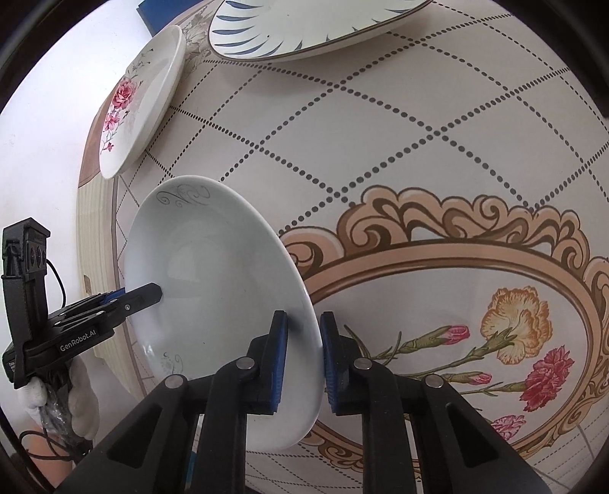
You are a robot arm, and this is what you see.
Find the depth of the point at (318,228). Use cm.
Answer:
I'd estimate 12.5 cm.
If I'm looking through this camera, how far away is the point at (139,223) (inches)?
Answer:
Roughly 6.1 in.
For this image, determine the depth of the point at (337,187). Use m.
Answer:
Around 0.117 m.
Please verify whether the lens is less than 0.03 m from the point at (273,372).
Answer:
nope
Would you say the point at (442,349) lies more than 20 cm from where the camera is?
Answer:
nope
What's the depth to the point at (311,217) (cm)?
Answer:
Maybe 12.6 cm.
